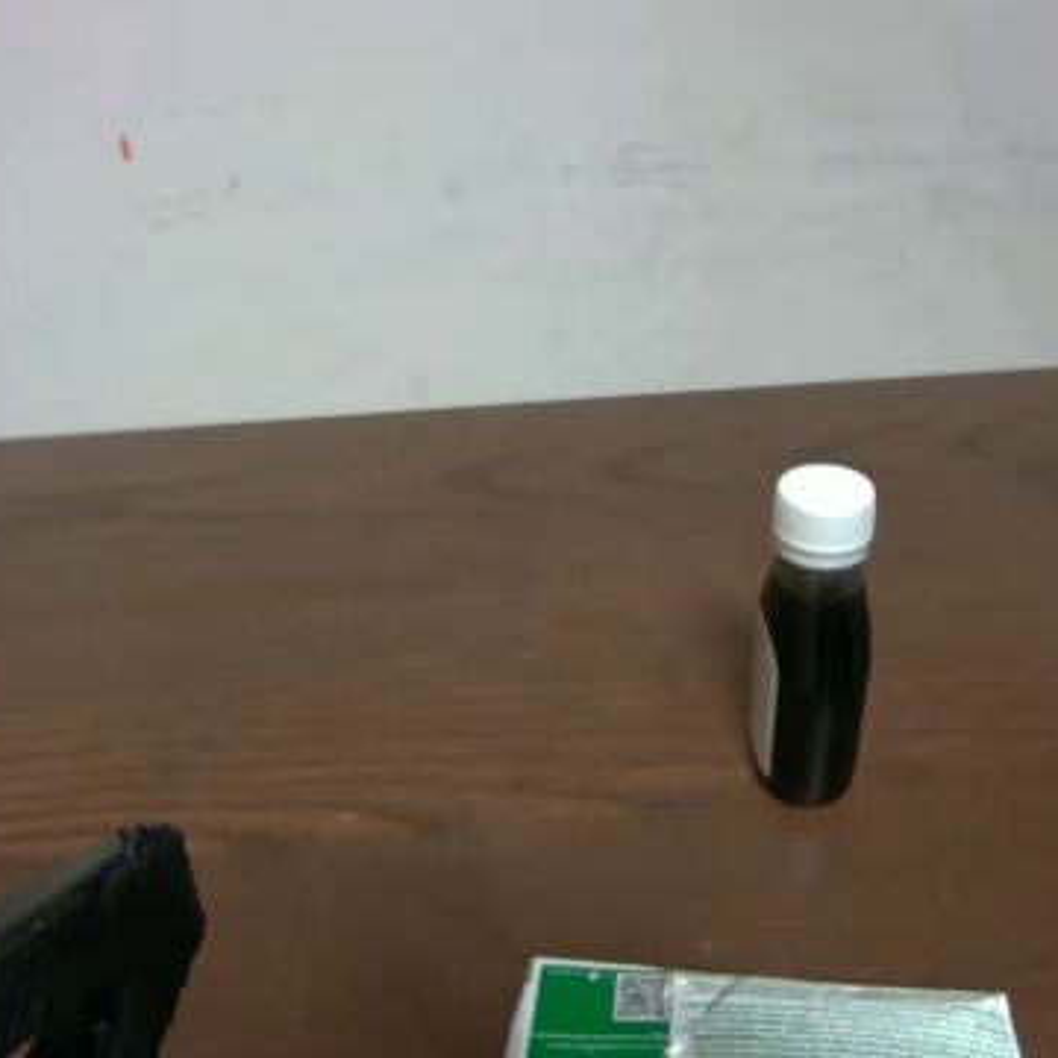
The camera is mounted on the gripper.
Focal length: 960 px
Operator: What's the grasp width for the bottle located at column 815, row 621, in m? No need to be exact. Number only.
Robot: 0.03
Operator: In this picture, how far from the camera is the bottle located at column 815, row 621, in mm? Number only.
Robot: 288
